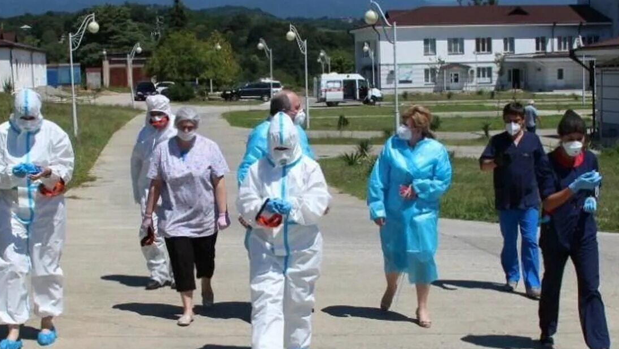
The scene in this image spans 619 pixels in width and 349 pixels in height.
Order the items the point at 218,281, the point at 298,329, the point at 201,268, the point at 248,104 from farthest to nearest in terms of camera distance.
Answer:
the point at 248,104 → the point at 218,281 → the point at 201,268 → the point at 298,329

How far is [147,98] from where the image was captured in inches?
374

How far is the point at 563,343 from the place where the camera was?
304 inches

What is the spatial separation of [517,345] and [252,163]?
2350 millimetres

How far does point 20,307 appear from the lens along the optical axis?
7134mm

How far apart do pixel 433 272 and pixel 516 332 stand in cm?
79

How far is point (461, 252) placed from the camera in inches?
468

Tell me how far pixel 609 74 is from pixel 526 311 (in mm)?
27954

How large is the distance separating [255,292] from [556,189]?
208cm

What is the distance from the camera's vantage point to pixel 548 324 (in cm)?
745

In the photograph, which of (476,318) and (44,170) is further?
(476,318)

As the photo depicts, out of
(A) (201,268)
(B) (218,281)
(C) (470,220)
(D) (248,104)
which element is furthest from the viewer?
(D) (248,104)

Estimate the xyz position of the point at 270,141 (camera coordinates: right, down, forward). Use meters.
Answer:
(-0.25, -0.21, 6.71)

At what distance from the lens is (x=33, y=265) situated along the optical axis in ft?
23.6

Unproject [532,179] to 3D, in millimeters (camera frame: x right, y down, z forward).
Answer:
(2031, 41, 9488)

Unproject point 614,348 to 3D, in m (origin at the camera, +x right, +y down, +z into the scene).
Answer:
(2.23, 1.27, 7.63)

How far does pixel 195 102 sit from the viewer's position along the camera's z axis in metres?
78.2

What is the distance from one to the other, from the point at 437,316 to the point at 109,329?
2.66m

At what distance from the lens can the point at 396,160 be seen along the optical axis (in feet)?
26.4

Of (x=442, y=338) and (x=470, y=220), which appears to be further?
(x=470, y=220)

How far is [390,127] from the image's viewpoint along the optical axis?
137 ft

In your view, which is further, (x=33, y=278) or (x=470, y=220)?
(x=470, y=220)

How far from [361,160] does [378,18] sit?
10900 millimetres
